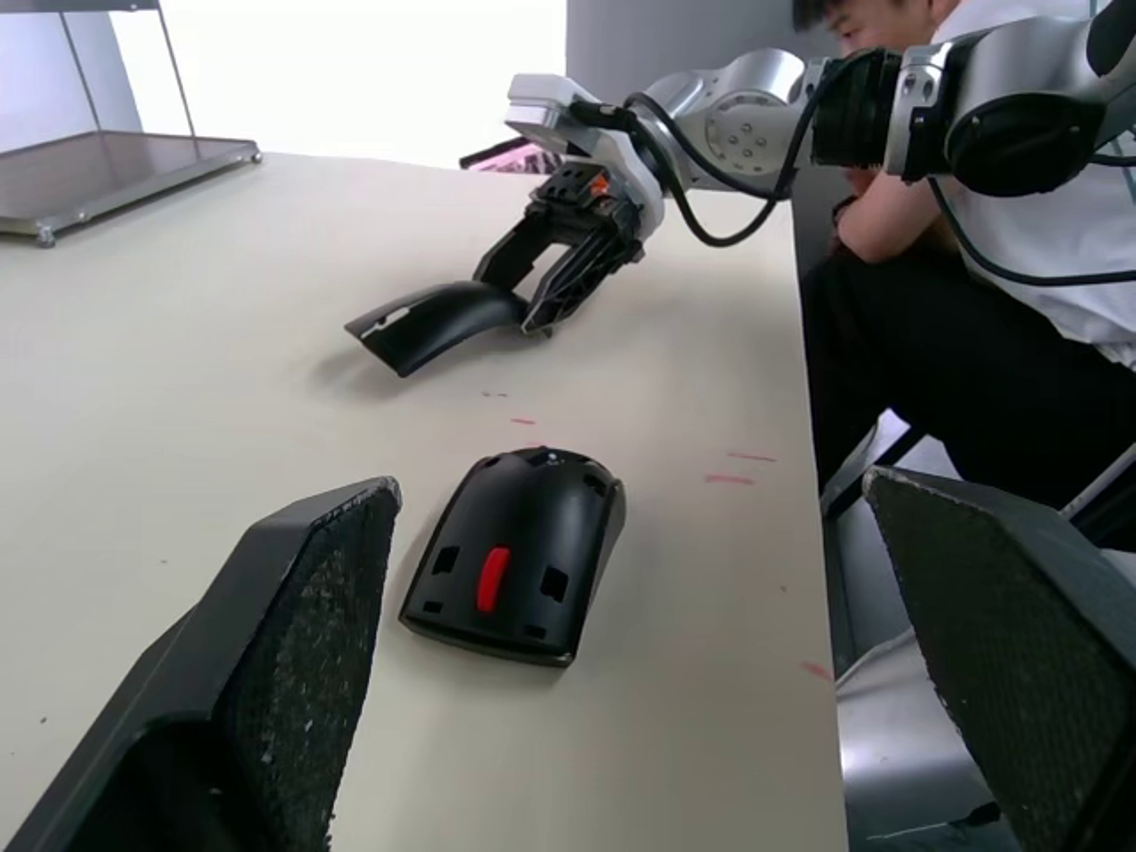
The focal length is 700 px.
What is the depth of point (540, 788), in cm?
18.6
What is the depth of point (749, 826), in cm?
17.7
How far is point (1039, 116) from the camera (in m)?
0.308
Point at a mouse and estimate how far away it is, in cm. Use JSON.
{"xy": [522, 542], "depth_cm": 22.5}
